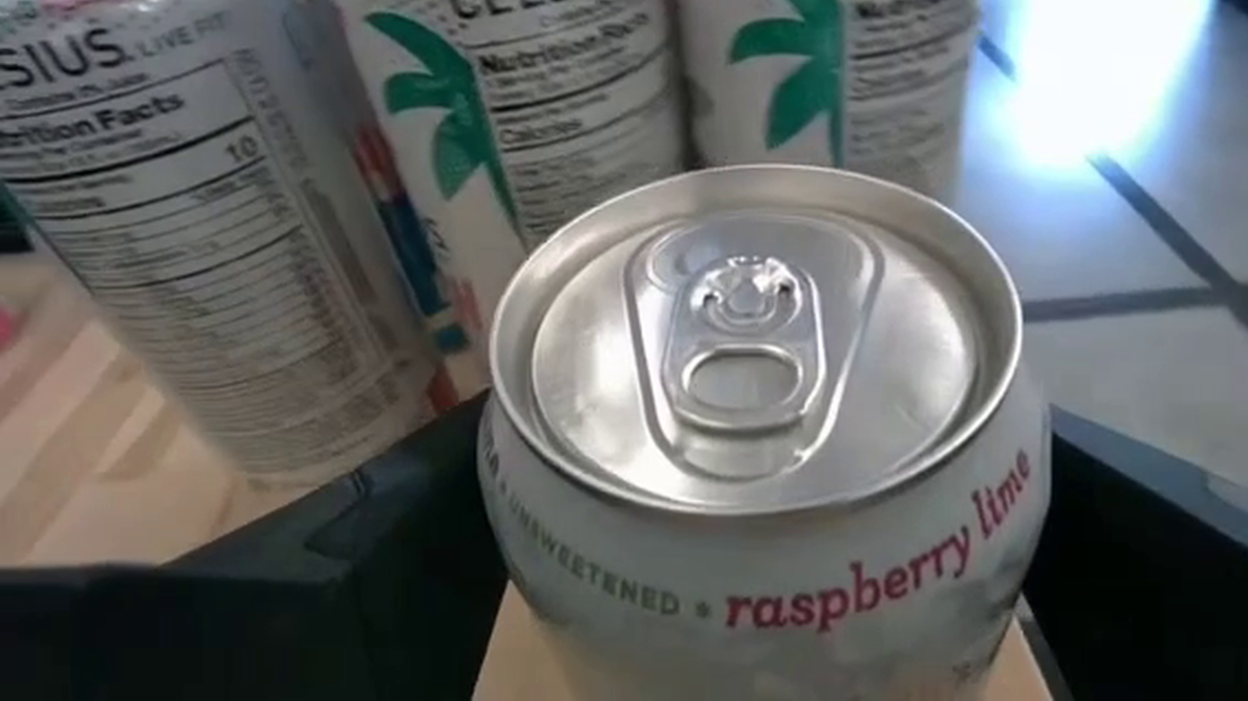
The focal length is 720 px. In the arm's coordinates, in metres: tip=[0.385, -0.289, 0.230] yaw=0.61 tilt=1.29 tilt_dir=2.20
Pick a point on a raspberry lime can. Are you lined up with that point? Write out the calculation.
Raspberry lime can: at (759, 369)
Spot straight below the gripper: (770, 425)
Gap right in the image ≈ -0.003 m
Gap up in the image ≈ -0.022 m, after correcting for the viewing angle (in raw pixels, the point is above the landing spot)
Image right, in the arm's axes = (cos(yaw), sin(yaw)) = (cos(0.61), sin(0.61)) = (0.820, 0.573)
Image up, in the arm's axes = (-sin(yaw), cos(yaw)) = (-0.573, 0.820)
Move = gap right × image right + gap up × image up = -0.003 × (0.820, 0.573) + (-0.022) × (-0.573, 0.820) = (0.010, -0.020) m
Goal = tip + move = (0.385, -0.289) + (0.010, -0.020) = (0.395, -0.309) m
Length of the move = √(0.010² + (-0.020)²) = 0.022 m
Lined up (within 0.02 m)? 0.022 ≥ 0.02, so no
